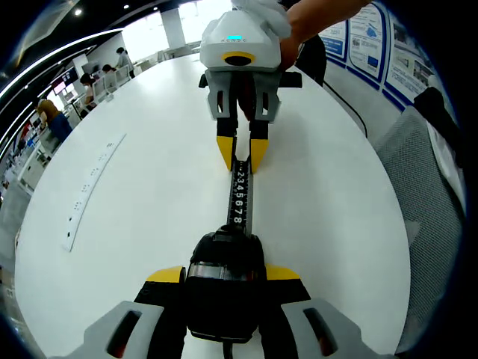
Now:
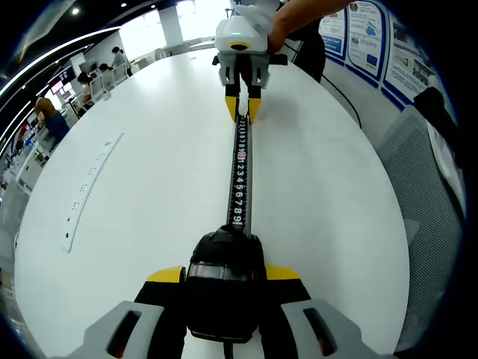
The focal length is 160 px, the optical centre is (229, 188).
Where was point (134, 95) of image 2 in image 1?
[136, 97]
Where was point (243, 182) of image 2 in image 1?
[243, 183]
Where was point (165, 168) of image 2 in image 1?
[167, 170]
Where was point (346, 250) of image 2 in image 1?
[346, 251]
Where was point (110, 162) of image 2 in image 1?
[113, 163]
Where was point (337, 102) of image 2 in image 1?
[337, 105]
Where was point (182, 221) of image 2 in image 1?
[183, 221]
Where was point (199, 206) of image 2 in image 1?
[200, 206]
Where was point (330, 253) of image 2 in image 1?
[330, 254]
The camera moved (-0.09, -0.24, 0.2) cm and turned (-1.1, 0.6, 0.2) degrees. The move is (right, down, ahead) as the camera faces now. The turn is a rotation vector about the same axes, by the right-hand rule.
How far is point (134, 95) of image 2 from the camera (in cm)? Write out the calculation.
Match in image 1: (136, 97)
Lens distortion: too large to triangulate
Depth by eye ≈ 47.9 cm
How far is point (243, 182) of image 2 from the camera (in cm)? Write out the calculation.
Match in image 1: (243, 183)
Lens distortion: small
With the camera's turn undone = (243, 183) rotated by (1.1, -0.6, -0.2) degrees = (241, 180)
Shift in x = 241 - 243 = -2 px, too small to triangulate
Depth by eye ≈ 19.3 cm
